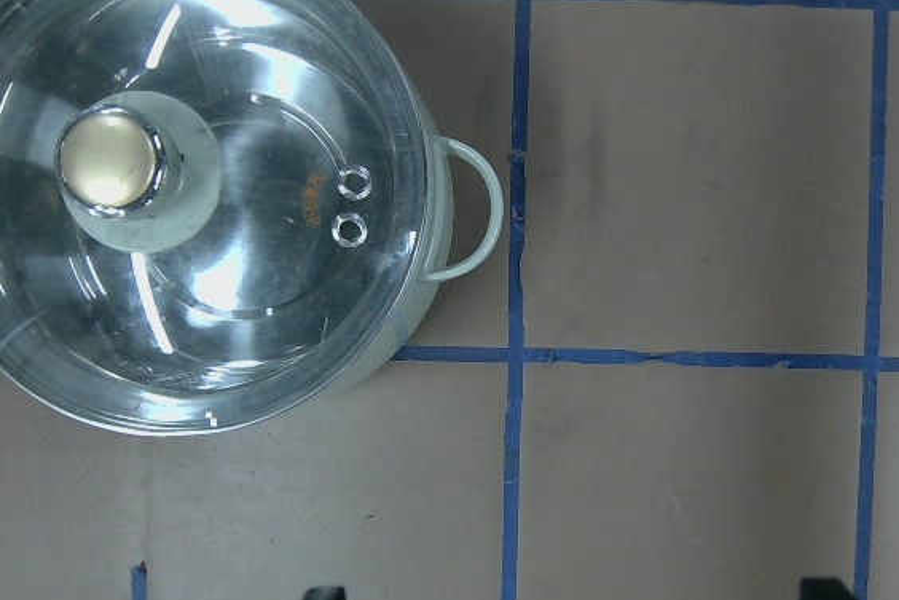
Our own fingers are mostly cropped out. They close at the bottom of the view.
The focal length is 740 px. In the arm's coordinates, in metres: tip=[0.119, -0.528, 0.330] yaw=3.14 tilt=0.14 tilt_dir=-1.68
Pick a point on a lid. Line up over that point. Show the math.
Lid: at (214, 182)
Spot straight below the gripper: (527, 434)
Gap right in the image ≈ -0.135 m
Gap up in the image ≈ 0.129 m
Image right, in the arm's axes = (cos(yaw), sin(yaw)) = (cos(3.14), sin(3.14)) = (-1.000, 0.002)
Image up, in the arm's axes = (-sin(yaw), cos(yaw)) = (-0.002, -1.000)
Move = gap right × image right + gap up × image up = -0.135 × (-1.000, 0.002) + 0.129 × (-0.002, -1.000) = (0.135, -0.129) m
Goal = tip + move = (0.119, -0.528) + (0.135, -0.129) = (0.254, -0.657) m
Length of the move = √(0.135² + (-0.129)²) = 0.187 m
Already lined up (within 0.02 m)? 0.187 ≥ 0.02, so no
